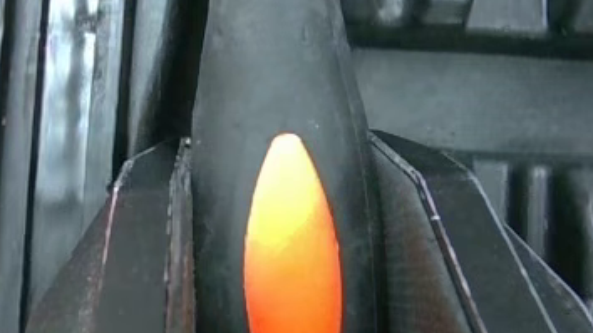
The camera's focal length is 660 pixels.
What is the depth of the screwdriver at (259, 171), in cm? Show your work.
Real size ≈ 2.3 cm
Edges: (192, 174), (372, 167)
Size in pixels = sqrt((372 - 192)^2 + (174 - 167)^2) = 180 px
Depth = focal length * real size / size in pixels = 660 * 2.3 / 180 = 8.4 cm
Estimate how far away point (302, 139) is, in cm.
8.2
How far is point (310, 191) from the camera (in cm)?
7.9
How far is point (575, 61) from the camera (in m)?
0.11
